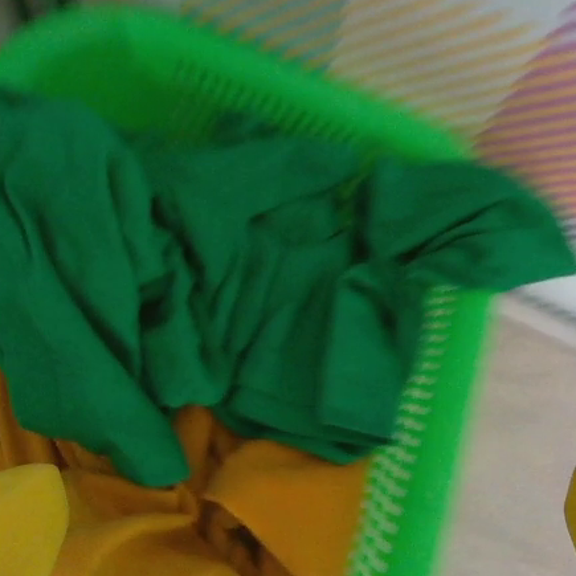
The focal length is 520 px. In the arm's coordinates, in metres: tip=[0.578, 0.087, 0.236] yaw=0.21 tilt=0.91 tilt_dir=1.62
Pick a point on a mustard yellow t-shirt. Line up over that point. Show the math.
Mustard yellow t-shirt: at (272, 505)
Going straight down, the gripper lands at: (251, 516)
Gap right in the picture ≈ 0.009 m
Gap up in the picture ≈ 0.004 m
Picture right, in the arm's axes = (cos(yaw), sin(yaw)) = (cos(0.21), sin(0.21)) = (0.978, 0.208)
Picture up, in the arm's axes = (-sin(yaw), cos(yaw)) = (-0.208, 0.978)
Move = gap right × picture right + gap up × picture up = 0.009 × (0.978, 0.208) + 0.004 × (-0.208, 0.978) = (0.008, 0.006) m
Target = tip + move = (0.578, 0.087) + (0.008, 0.006) = (0.586, 0.093) m
Distance to move = √(0.008² + 0.006²) = 0.010 m
Lined up before the move (within 0.02 m)? 0.010 < 0.02, so yes
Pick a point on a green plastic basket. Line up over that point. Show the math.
Green plastic basket: at (425, 440)
Going straight down, the gripper lands at: (251, 516)
Gap right in the picture ≈ 0.070 m
Gap up in the picture ≈ 0.029 m
Picture right, in the arm's axes = (cos(yaw), sin(yaw)) = (cos(0.21), sin(0.21)) = (0.978, 0.208)
Picture up, in the arm's axes = (-sin(yaw), cos(yaw)) = (-0.208, 0.978)
Move = gap right × picture right + gap up × picture up = 0.070 × (0.978, 0.208) + 0.029 × (-0.208, 0.978) = (0.062, 0.043) m
Target = tip + move = (0.578, 0.087) + (0.062, 0.043) = (0.640, 0.130) m
Distance to move = √(0.062² + 0.043²) = 0.075 m
Lined up before the move (within 0.02 m)? 0.075 ≥ 0.02, so no
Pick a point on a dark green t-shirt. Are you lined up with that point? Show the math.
Dark green t-shirt: at (254, 266)
Going straight down, the gripper lands at: (251, 516)
Gap right in the picture ≈ -0.002 m
Gap up in the picture ≈ 0.113 m
Picture right, in the arm's axes = (cos(yaw), sin(yaw)) = (cos(0.21), sin(0.21)) = (0.978, 0.208)
Picture up, in the arm's axes = (-sin(yaw), cos(yaw)) = (-0.208, 0.978)
Move = gap right × picture right + gap up × picture up = -0.002 × (0.978, 0.208) + 0.113 × (-0.208, 0.978) = (-0.025, 0.110) m
Target = tip + move = (0.578, 0.087) + (-0.025, 0.110) = (0.553, 0.197) m
Distance to move = √((-0.025)² + 0.110²) = 0.113 m
Lined up (within 0.02 m)? 0.113 ≥ 0.02, so no
